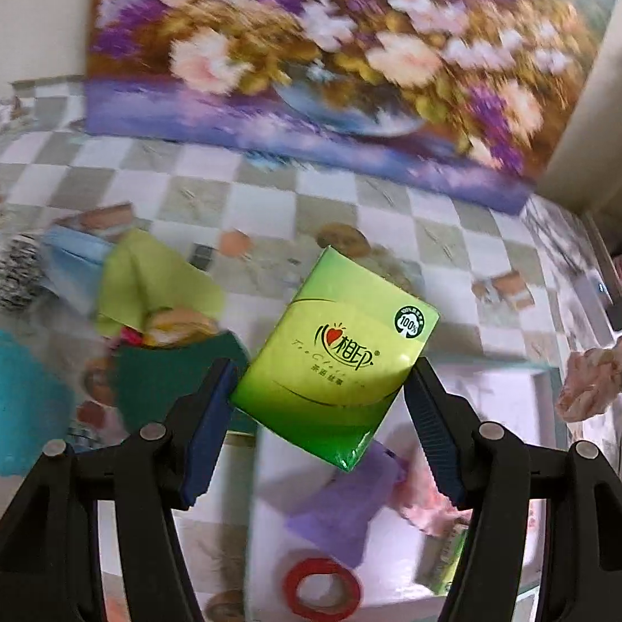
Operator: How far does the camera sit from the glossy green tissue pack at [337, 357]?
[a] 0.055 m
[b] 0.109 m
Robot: [b] 0.109 m
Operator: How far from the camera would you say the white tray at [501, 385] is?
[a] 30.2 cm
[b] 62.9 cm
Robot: [a] 30.2 cm
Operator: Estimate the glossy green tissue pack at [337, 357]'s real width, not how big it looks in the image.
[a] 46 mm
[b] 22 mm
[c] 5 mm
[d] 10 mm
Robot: [a] 46 mm
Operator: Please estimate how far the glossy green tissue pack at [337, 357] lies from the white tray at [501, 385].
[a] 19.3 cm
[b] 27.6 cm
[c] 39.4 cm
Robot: [b] 27.6 cm
